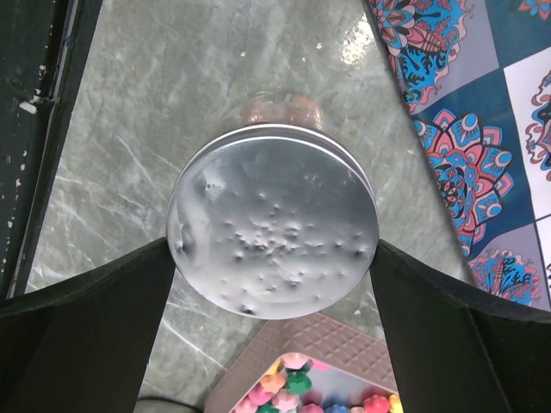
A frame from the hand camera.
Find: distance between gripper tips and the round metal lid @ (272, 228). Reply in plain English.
0.021 metres, roughly.

